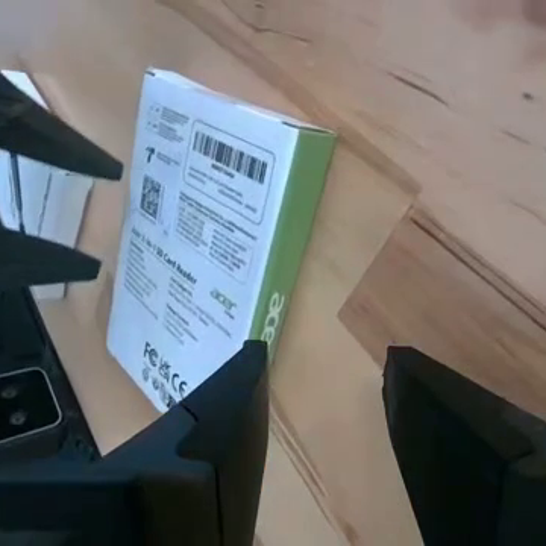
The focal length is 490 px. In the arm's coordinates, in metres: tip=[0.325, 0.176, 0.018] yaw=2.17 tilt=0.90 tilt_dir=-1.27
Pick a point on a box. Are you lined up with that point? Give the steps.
Box: at (231, 161)
Spot straight below the gripper: (402, 340)
Offset right in the image ≈ -0.051 m
Offset up in the image ≈ 0.047 m
Image right, in the arm's axes = (cos(yaw), sin(yaw)) = (cos(2.17), sin(2.17)) = (-0.564, 0.826)
Image up, in the arm's axes = (-sin(yaw), cos(yaw)) = (-0.826, -0.564)
Move = offset right * image right + offset up * image up = -0.051 * (-0.564, 0.826) + 0.047 * (-0.826, -0.564) = (-0.010, -0.069) m
Goal = tip + move = (0.325, 0.176) + (-0.010, -0.069) = (0.315, 0.107) m
Distance to move = sqrt((-0.010)^2 + (-0.069)^2) = 0.070 m
Lined up (within 0.02 m)? 0.070 >= 0.02, so no
